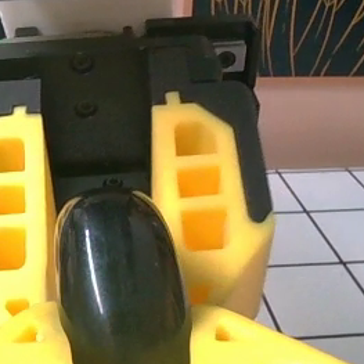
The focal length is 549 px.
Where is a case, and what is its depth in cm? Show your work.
Position in the image: (122, 327)
Endpoints: (67, 333), (190, 320)
Size in pixels = sqrt((190 - 67)^2 + (333 - 320)^2) = 124 px
Physical size: about 1.8 cm
Depth = focal length * physical size / size in pixels = 549 * 1.8 / 124 = 8.0 cm
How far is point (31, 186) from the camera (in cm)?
12.7
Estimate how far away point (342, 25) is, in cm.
76.1
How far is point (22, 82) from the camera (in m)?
0.15
